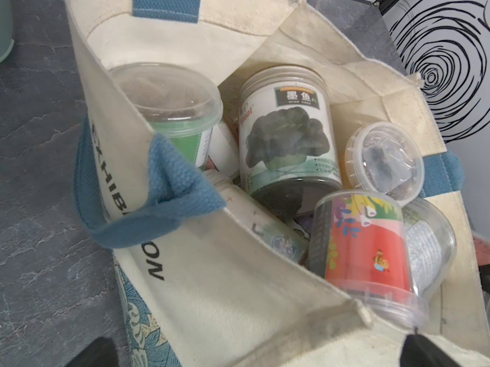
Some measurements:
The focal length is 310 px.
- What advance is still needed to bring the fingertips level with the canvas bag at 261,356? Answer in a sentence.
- Moving straight along its axis, the tool tip reaches the level of the canvas bag at 261,356 after 0.04 m.
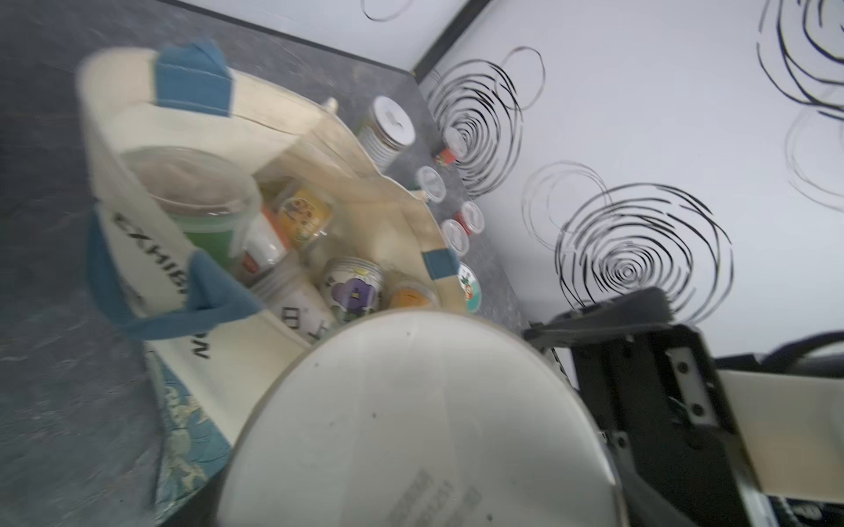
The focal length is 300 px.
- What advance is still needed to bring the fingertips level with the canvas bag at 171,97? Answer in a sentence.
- Moving straight along its axis, the tool tip reaches the level of the canvas bag at 171,97 after 0.15 m.
